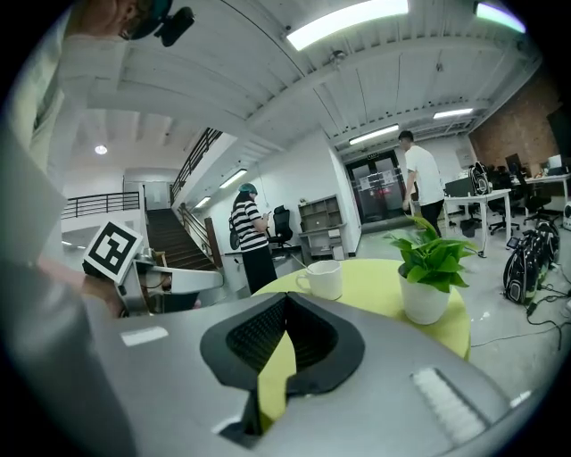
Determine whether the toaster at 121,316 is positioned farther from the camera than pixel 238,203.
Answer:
Not in frame.
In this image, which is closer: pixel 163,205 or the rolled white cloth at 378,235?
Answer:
Not visible.
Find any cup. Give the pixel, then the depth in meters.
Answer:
322,278, 0.3 m
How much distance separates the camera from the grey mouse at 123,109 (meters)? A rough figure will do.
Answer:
No grey mouse in this image.
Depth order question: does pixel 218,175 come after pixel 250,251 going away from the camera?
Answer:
Yep.
